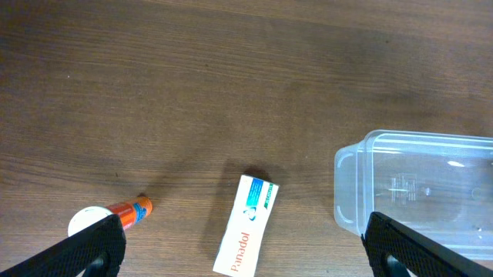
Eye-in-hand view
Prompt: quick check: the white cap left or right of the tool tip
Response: Left, no doubt.

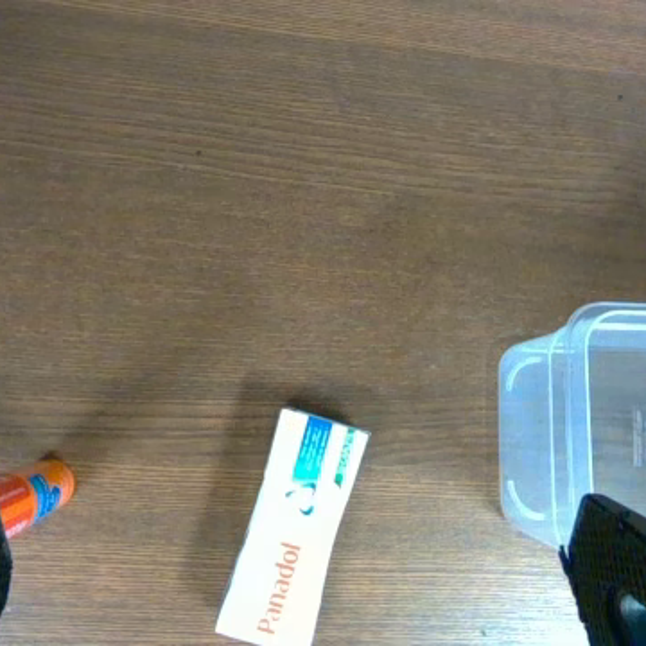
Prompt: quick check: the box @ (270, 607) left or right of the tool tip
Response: Left, no doubt.

